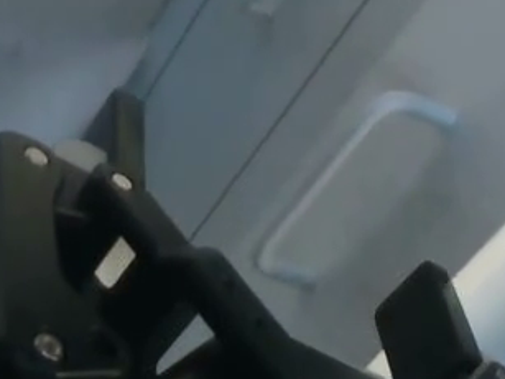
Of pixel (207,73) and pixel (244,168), pixel (244,168) is higher.
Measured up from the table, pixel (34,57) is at 0 mm.
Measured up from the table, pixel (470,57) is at 219 mm.
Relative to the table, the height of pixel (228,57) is 52 mm.
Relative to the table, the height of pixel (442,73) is 216 mm.
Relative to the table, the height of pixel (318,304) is 234 mm.
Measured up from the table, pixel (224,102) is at 65 mm.
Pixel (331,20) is 90 mm above the table.
